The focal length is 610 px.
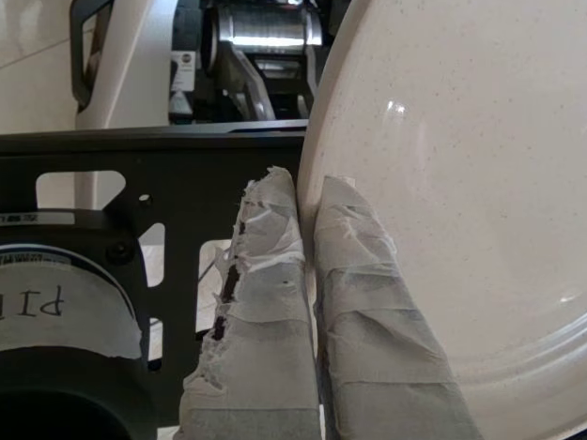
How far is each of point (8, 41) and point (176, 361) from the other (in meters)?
0.897

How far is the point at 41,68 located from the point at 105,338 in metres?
0.956

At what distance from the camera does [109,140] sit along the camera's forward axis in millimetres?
227

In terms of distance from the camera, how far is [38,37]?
0.994 m

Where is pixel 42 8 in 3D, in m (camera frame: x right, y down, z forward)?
(-0.411, -0.345, 0.977)

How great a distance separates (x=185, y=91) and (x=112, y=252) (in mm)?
730

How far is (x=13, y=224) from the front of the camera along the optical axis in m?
0.209

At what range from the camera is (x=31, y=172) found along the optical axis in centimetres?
22.0

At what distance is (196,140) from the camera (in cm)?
23.6

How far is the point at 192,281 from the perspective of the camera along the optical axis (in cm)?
25.7

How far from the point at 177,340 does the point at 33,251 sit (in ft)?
0.269

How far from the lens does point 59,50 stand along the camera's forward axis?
1.015m

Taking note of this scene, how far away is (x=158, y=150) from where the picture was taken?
0.231 metres

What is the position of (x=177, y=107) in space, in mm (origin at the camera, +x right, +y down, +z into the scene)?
(-178, -171, 921)

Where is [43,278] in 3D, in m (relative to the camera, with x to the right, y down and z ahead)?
(-0.084, 0.019, 0.199)

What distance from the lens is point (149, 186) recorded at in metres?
0.234
